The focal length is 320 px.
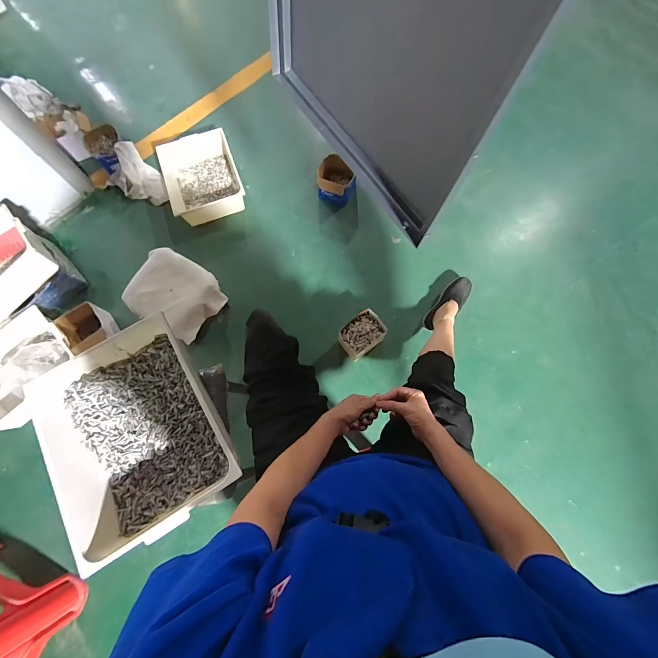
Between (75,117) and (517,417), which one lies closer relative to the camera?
(517,417)

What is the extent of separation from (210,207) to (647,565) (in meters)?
1.912

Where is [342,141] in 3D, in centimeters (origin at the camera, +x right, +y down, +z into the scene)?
(2.4, -33.3, 56.1)

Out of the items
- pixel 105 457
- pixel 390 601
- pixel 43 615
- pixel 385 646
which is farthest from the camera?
pixel 43 615

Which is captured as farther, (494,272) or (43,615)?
(494,272)

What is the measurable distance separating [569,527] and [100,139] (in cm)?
226.0

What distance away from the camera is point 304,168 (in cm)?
137.9

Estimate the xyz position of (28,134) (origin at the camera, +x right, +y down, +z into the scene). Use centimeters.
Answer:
(-104.7, -67.9, 110.0)

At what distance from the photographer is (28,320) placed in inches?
44.02

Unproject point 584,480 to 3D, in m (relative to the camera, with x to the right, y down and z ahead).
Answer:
(0.835, 0.494, 1.031)

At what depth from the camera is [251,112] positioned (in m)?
1.459

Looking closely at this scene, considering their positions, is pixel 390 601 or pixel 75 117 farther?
pixel 75 117

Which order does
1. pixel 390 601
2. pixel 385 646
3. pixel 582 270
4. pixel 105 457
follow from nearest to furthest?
pixel 385 646
pixel 390 601
pixel 105 457
pixel 582 270

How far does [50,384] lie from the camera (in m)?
0.610

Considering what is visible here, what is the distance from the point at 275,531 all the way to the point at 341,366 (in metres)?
0.774

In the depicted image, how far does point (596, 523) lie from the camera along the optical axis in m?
0.989

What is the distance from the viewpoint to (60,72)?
67.18 inches

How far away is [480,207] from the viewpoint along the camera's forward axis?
53.60 inches

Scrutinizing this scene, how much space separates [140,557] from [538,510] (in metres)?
1.243

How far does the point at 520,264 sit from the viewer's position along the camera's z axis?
1271 millimetres

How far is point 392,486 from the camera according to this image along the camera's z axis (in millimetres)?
401

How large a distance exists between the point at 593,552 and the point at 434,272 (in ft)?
3.354

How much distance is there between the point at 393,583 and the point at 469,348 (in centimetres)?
101.6
